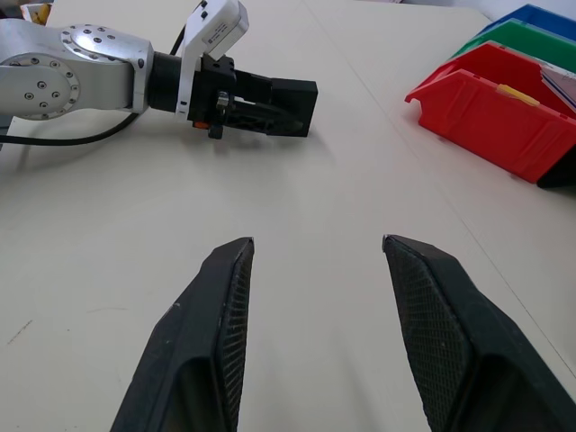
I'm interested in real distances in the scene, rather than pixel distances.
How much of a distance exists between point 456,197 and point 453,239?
0.064 m

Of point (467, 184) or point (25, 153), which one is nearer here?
point (25, 153)

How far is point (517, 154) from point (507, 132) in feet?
0.099

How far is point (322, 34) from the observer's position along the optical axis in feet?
1.886

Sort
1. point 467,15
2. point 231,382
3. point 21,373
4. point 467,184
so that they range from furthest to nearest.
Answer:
1. point 467,15
2. point 467,184
3. point 21,373
4. point 231,382

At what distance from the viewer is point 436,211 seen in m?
0.355

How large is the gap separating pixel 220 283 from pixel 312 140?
32.9 cm

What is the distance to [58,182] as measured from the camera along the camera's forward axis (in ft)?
0.940

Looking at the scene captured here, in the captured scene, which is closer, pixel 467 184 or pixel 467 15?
pixel 467 184

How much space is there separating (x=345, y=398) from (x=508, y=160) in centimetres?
33.3

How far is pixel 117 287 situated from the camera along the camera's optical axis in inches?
9.48

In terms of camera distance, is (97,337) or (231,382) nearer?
(231,382)

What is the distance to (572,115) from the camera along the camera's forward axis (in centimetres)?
40.6

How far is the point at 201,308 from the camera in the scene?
0.216 feet

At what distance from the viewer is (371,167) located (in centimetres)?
37.7

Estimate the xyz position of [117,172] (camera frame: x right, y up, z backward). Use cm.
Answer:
(-14.2, 3.7, -30.3)

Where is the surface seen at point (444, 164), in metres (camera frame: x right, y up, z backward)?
(0.185, 0.059, -0.406)

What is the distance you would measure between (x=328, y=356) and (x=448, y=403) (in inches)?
6.93

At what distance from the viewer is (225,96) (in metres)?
0.300

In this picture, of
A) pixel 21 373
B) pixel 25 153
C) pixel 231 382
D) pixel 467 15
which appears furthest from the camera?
pixel 467 15

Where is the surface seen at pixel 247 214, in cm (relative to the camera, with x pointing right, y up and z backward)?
(-3.0, 0.1, -30.3)

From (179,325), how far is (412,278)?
0.170 feet

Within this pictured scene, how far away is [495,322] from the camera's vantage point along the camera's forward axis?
62 mm
